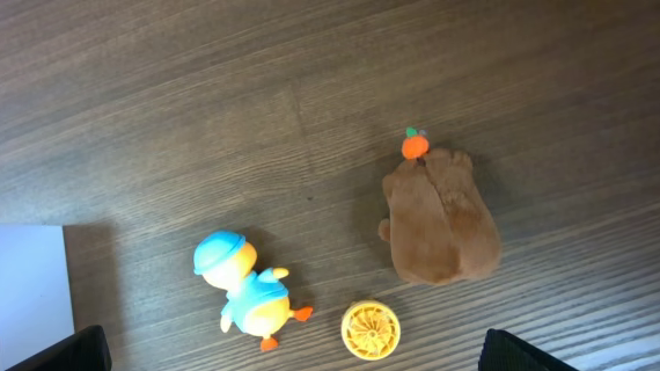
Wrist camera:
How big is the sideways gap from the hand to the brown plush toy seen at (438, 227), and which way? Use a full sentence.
Compared with the fingertips, the brown plush toy seen at (438, 227) sits off to the side by 10.1 centimetres right.

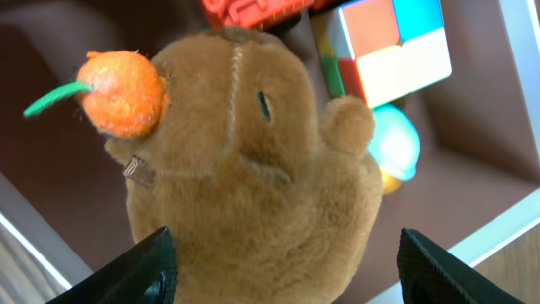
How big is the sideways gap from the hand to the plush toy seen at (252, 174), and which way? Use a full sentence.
Compared with the fingertips, the plush toy seen at (252, 174) sits off to the side by 1.1 centimetres left.

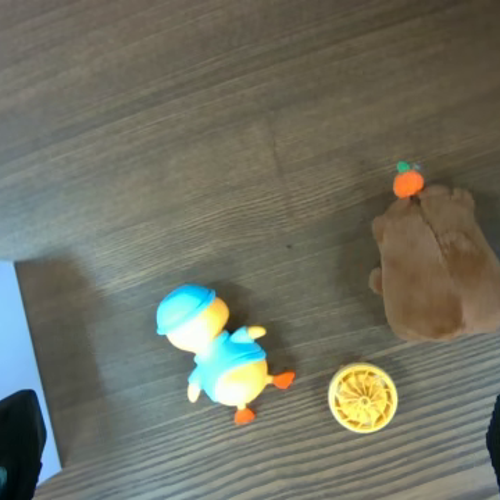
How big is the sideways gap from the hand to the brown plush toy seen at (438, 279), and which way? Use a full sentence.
Compared with the fingertips, the brown plush toy seen at (438, 279) sits off to the side by 10.5 centimetres right.

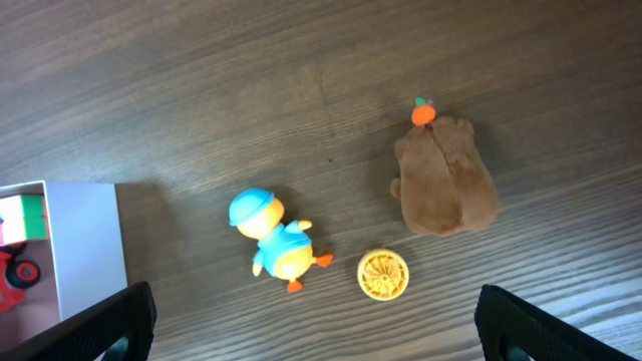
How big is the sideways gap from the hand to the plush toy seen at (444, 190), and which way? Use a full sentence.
Compared with the fingertips, the plush toy seen at (444, 190) sits off to the side by 10.4 centimetres right.

